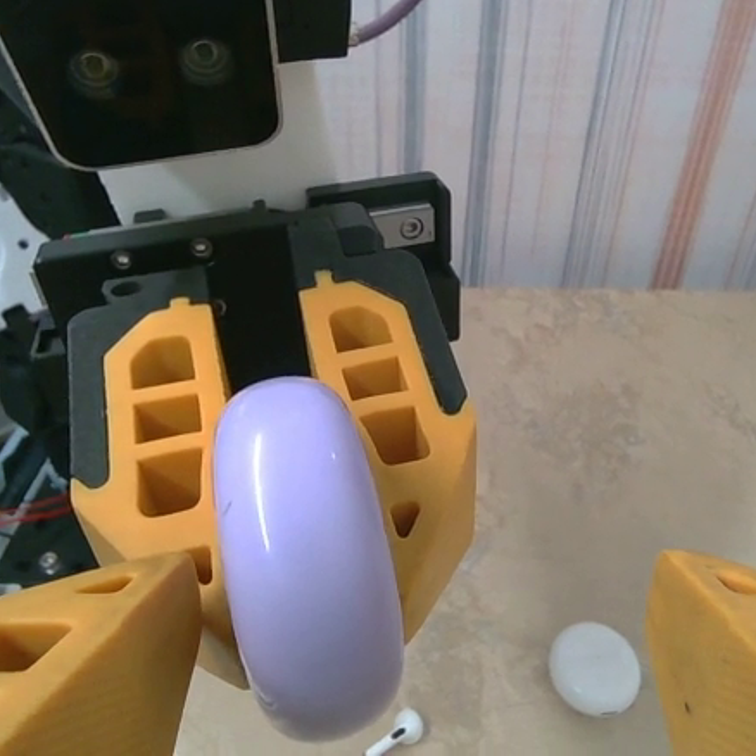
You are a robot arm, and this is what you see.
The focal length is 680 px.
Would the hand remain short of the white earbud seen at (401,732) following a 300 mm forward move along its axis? No
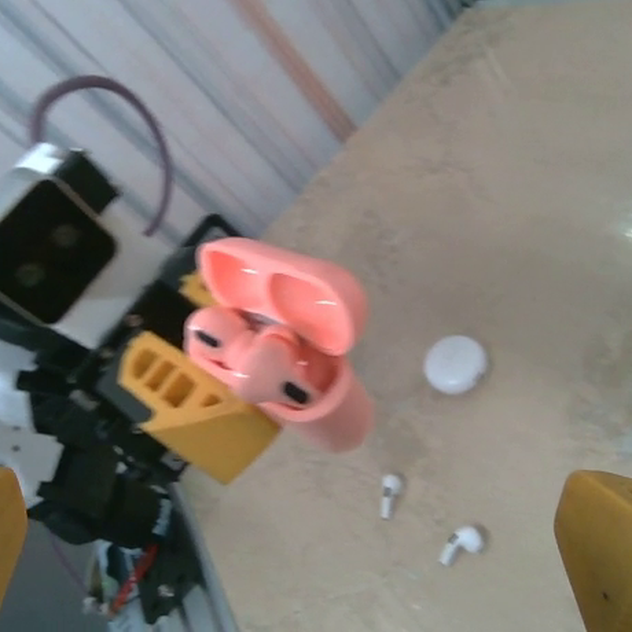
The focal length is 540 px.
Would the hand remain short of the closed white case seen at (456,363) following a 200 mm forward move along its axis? Yes
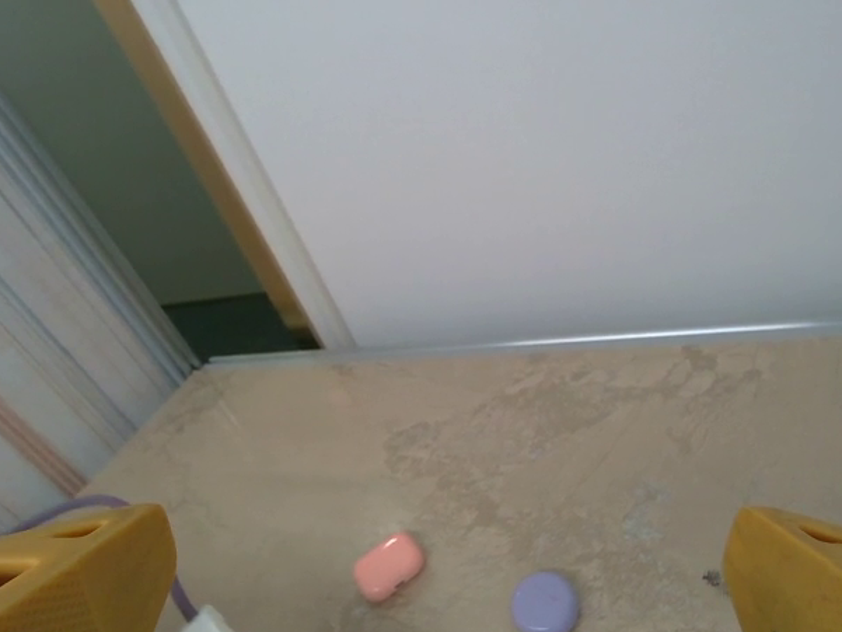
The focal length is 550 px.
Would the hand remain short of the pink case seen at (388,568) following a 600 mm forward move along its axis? No
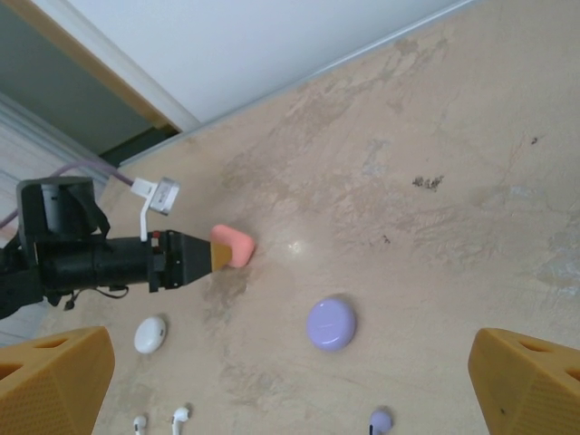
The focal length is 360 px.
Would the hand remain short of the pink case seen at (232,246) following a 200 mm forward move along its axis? Yes
